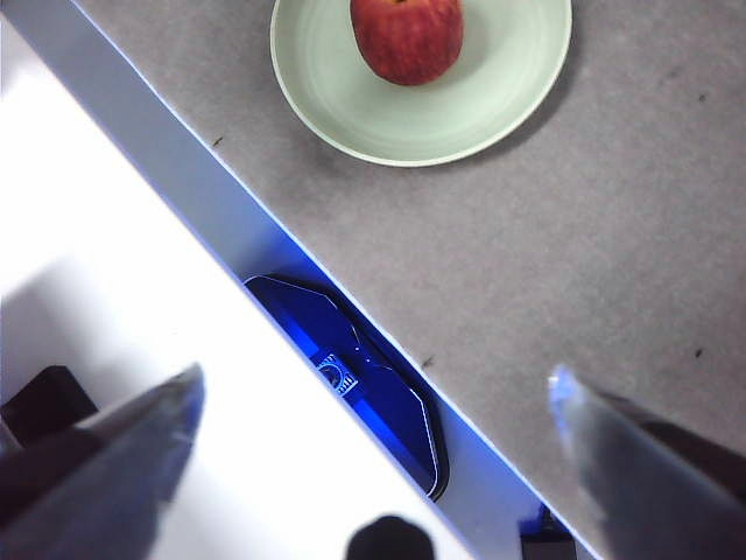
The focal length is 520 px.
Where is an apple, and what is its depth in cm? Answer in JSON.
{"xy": [407, 35], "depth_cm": 30.4}
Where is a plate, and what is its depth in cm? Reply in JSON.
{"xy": [488, 100], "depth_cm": 35.8}
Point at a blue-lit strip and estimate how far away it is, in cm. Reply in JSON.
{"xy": [350, 363], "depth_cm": 97.5}
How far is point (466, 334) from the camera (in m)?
0.340
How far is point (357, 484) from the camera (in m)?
0.329
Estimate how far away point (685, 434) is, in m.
0.098
